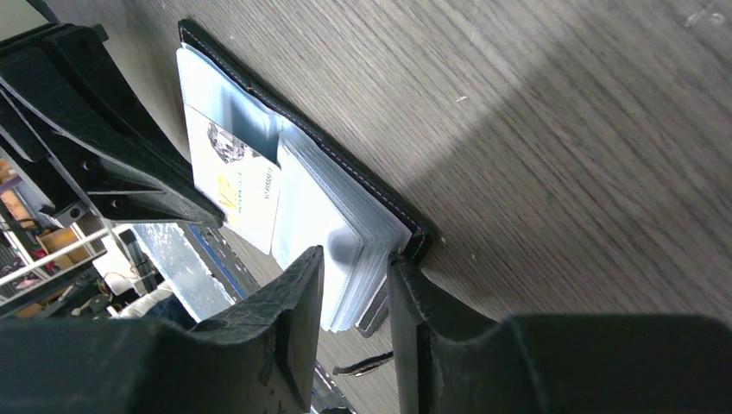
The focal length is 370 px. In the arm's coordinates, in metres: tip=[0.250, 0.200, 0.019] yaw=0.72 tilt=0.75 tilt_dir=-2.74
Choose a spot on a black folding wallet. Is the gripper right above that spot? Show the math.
Black folding wallet: at (194, 36)
Spot straight below the gripper: (353, 256)
Offset right in the picture ~ -0.106 m
Offset up in the picture ~ 0.065 m
Picture right, in the arm's axes = (cos(yaw), sin(yaw)) = (cos(0.72), sin(0.72)) = (0.752, 0.659)
Picture up, in the arm's axes = (-sin(yaw), cos(yaw)) = (-0.659, 0.752)
Move = offset right * picture right + offset up * picture up = -0.106 * (0.752, 0.659) + 0.065 * (-0.659, 0.752) = (-0.123, -0.021) m
Target = tip + move = (0.250, 0.200) + (-0.123, -0.021) = (0.127, 0.179) m
Length of the move = sqrt((-0.123)**2 + (-0.021)**2) = 0.125 m
Lined up (within 0.02 m)? 0.125 >= 0.02, so no
